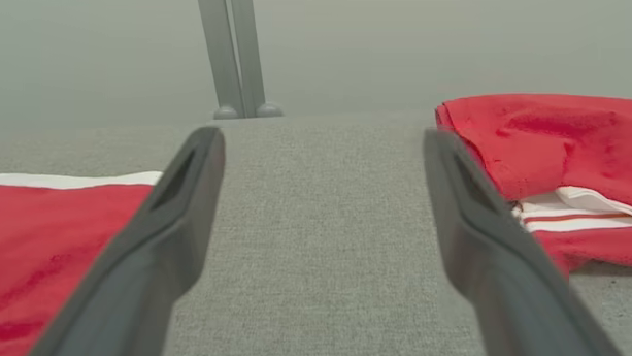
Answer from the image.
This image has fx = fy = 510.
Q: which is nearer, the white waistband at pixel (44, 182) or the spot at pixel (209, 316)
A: the spot at pixel (209, 316)
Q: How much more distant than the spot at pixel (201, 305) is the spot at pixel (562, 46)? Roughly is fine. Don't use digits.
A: four hundred thirty millimetres
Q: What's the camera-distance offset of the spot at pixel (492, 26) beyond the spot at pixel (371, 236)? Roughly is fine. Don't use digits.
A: three hundred eighty-four millimetres
